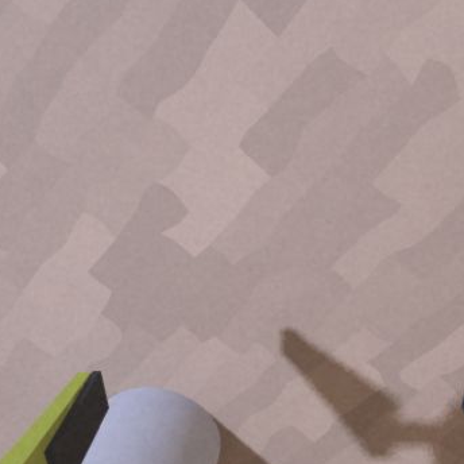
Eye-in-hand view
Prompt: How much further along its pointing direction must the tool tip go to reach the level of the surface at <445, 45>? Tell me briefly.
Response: The approach depth from the fingertips to the surface at <445, 45> is about 0.085 m.

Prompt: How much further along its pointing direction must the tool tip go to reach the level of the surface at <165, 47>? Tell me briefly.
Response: The approach depth from the fingertips to the surface at <165, 47> is about 0.090 m.

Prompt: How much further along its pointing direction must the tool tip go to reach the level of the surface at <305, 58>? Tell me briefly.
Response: The approach depth from the fingertips to the surface at <305, 58> is about 0.088 m.

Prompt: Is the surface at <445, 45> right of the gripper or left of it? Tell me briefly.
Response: Aligning the TCP with the surface at <445, 45> requires a shift to the right.

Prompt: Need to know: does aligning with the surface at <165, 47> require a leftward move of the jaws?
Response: Yep.

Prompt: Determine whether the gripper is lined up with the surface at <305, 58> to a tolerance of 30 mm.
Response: Nope.

